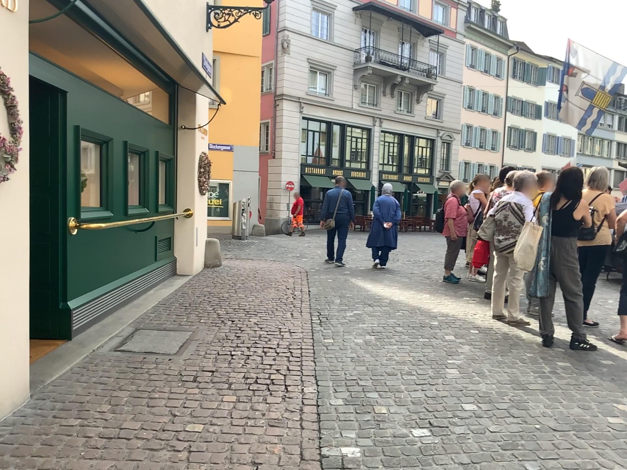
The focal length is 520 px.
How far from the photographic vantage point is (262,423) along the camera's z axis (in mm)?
3029

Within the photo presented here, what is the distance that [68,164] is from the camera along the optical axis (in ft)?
14.0

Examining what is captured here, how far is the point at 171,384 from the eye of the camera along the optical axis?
3.55 metres

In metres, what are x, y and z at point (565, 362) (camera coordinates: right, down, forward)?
(2.04, 1.01, 4.14)

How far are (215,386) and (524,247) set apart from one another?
3084mm

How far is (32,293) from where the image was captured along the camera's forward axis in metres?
4.18

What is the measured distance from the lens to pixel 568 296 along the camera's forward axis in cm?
461

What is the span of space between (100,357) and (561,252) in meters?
3.92

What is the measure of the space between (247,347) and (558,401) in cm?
240

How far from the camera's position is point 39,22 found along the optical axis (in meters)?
2.96

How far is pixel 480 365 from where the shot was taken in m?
4.05

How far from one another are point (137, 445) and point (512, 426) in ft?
6.76

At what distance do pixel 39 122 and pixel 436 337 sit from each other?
12.5 ft

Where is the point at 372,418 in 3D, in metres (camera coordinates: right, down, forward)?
(0.38, 1.10, 3.12)

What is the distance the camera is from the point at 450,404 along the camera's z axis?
3297mm

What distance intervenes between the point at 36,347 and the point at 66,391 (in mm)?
973

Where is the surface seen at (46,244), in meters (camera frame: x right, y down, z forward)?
(-2.12, 0.08, 4.22)

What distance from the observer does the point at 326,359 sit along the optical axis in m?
4.25
